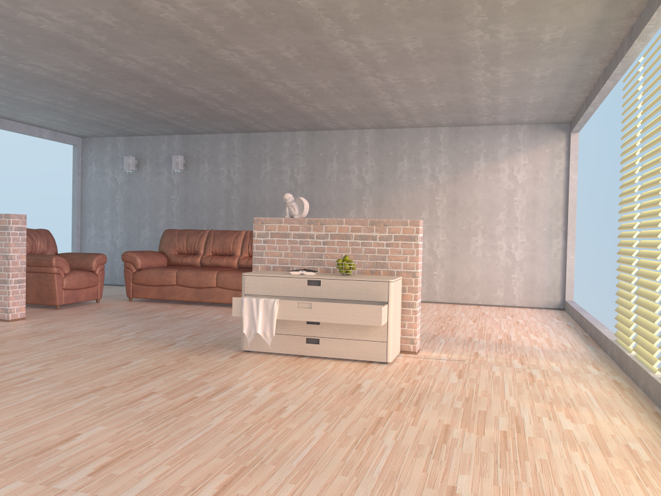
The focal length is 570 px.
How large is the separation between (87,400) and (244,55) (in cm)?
320

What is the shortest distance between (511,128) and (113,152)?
6.31 meters

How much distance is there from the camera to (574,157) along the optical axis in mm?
7460

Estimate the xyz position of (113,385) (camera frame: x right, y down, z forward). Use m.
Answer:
(-1.28, 0.81, 3.38)

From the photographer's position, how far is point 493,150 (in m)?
7.82

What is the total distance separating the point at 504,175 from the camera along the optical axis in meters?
7.79

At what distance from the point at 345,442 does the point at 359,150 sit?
6.23m

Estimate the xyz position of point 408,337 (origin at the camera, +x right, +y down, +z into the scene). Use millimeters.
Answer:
(618, 705, 4513)

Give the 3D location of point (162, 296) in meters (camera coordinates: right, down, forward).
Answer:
(-2.14, 0.62, 7.30)

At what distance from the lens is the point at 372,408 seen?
3.06 m

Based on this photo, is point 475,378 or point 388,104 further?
point 388,104

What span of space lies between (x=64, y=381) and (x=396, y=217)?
553 cm

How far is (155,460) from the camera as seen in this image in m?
2.30

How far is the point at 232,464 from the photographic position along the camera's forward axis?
2.27 meters

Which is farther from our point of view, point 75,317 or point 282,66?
point 75,317

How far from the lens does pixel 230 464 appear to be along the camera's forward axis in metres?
2.27

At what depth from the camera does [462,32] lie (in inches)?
170

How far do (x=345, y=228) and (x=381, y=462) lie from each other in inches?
99.7

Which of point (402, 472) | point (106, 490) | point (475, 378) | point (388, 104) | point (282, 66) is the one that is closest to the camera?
point (106, 490)

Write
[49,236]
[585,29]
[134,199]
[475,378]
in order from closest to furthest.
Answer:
[475,378], [585,29], [49,236], [134,199]

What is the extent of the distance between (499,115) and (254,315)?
4.57 metres

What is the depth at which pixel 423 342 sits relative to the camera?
501 centimetres

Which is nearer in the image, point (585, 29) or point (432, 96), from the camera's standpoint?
point (585, 29)
